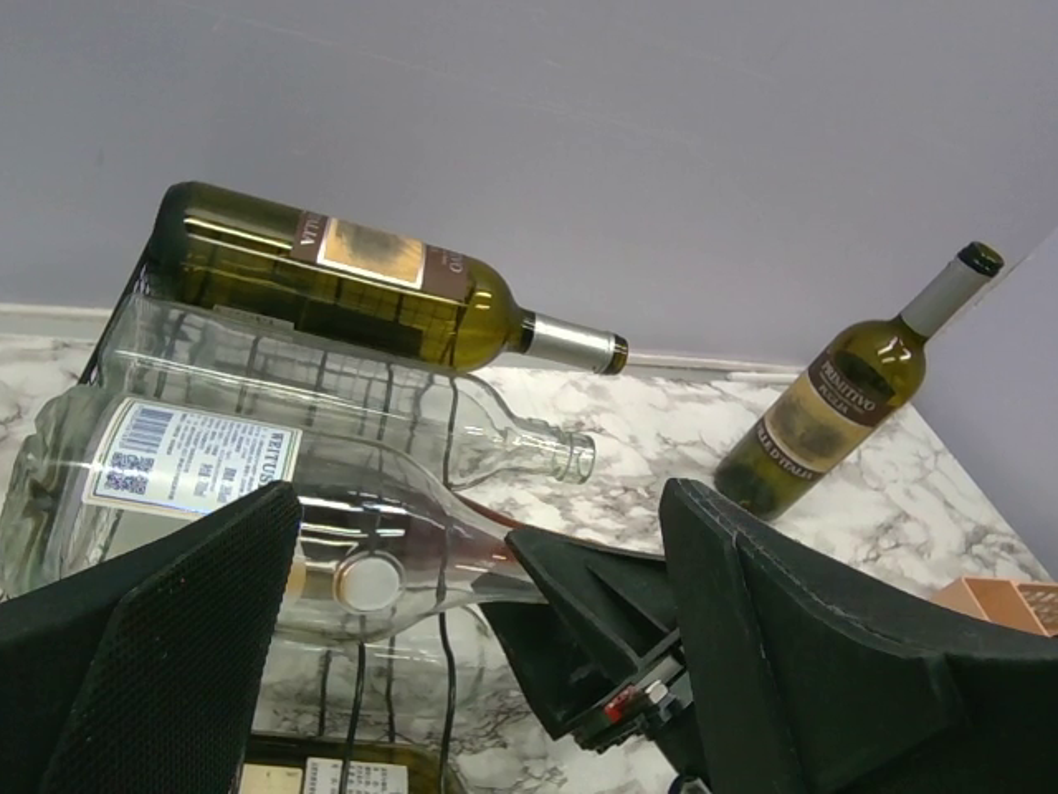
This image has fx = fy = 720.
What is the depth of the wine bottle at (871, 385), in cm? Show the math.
Actual size ≈ 7.0 cm
Edge pixels: (830, 343), (895, 409)
Size in pixels = √((895 - 830)² + (409 - 343)²) = 93 px
Distance from the camera = focal length · actual size / size in pixels = 720 · 7.0 / 93 = 54.2 cm
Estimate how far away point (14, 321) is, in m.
0.507
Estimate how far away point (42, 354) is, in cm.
49.7
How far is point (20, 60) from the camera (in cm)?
40.5
